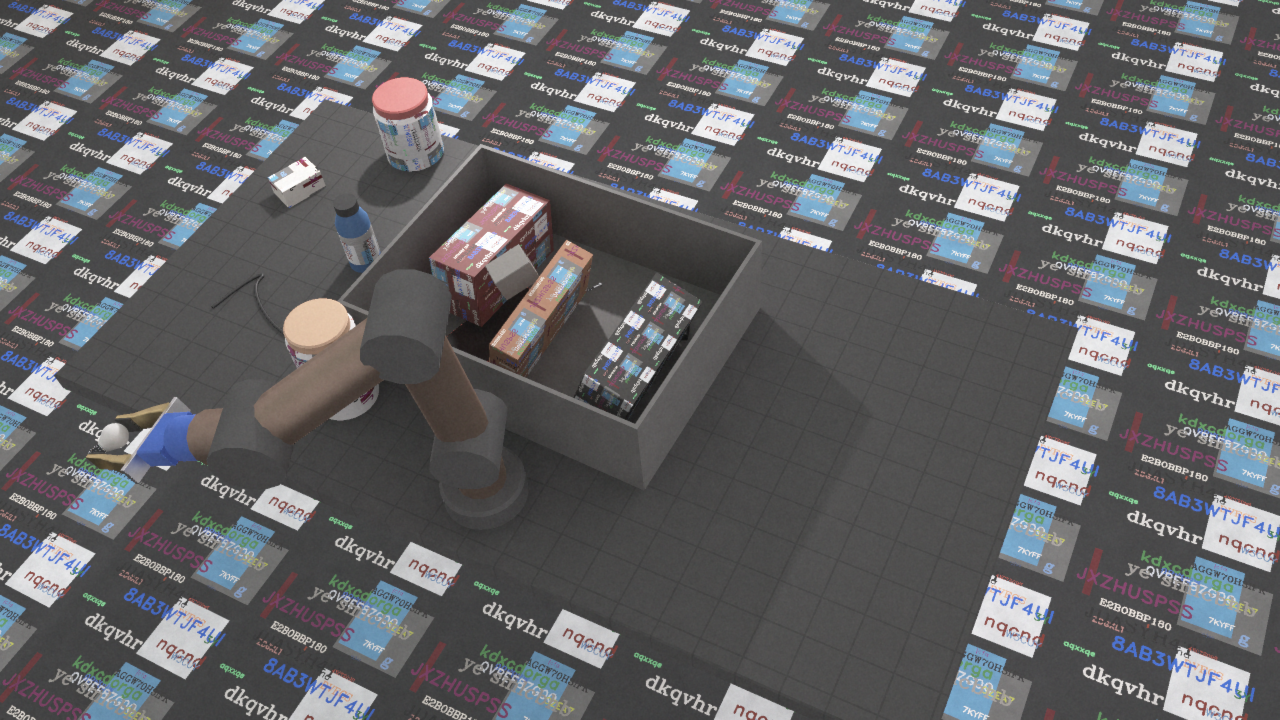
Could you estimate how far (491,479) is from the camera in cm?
122.1

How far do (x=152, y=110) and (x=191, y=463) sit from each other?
1.12 m

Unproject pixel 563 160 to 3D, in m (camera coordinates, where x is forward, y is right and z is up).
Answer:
(2.697, -0.176, 0.460)

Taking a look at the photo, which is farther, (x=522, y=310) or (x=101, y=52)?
(x=101, y=52)

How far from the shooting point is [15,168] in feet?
9.20

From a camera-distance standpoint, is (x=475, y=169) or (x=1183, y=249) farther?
(x=1183, y=249)

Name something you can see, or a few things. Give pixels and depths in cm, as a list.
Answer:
- box [638,348]: 129.5 cm

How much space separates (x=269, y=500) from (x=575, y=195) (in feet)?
3.39

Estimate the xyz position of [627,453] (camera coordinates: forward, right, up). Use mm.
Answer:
(1265, -14, -101)

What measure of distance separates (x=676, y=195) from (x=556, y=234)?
1.07 meters

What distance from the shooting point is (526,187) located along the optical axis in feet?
4.98

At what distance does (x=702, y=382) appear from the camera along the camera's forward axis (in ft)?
4.46

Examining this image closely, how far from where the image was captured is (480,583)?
2.04 m

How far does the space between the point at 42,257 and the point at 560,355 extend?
1721 mm

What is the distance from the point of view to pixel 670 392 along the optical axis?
4.166 feet

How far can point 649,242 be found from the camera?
1473 millimetres

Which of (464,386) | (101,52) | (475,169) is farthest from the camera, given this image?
(101,52)

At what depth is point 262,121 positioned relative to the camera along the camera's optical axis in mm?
2854
